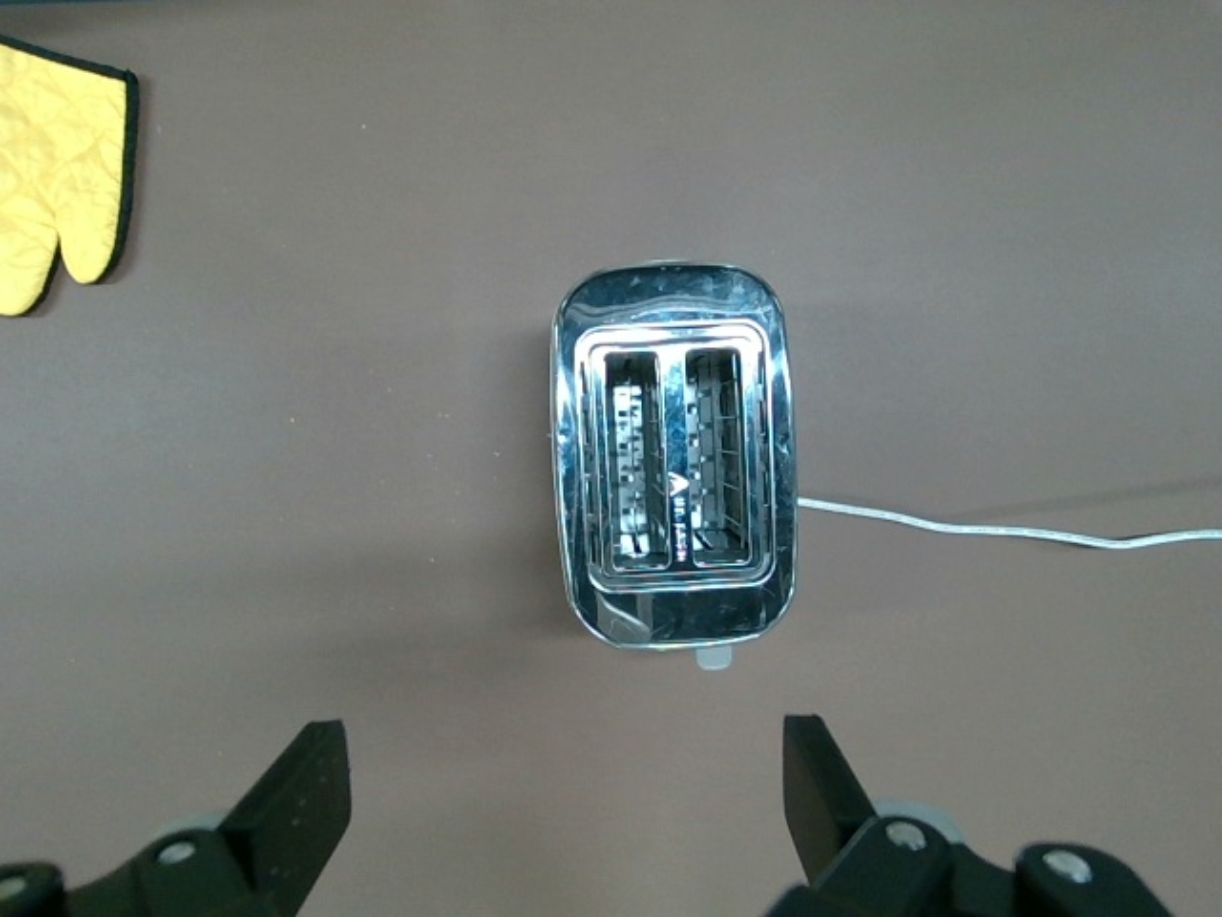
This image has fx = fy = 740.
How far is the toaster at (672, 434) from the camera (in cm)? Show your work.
Actual size: about 24.6 cm
Endpoints: (661, 264), (686, 647)
Apparent size = sqrt((686 - 661)^2 + (647 - 264)^2) = 384 px
Distance = focal length * actual size / apparent size = 740 * 24.6 / 384 = 47.4 cm
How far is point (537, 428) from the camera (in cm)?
65.0
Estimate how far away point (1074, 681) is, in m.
0.670
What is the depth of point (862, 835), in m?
0.109
